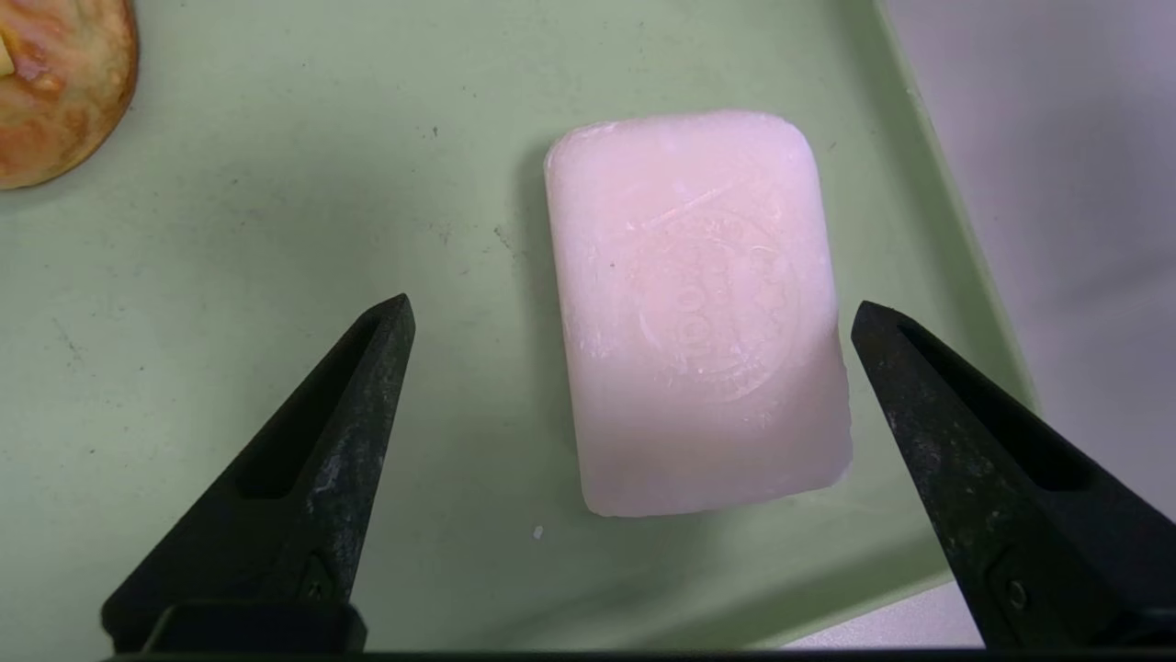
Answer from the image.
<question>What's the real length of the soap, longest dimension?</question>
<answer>3.3 inches.</answer>
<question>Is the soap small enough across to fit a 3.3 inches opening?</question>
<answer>Yes.</answer>
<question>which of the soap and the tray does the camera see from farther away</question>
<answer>The tray.</answer>
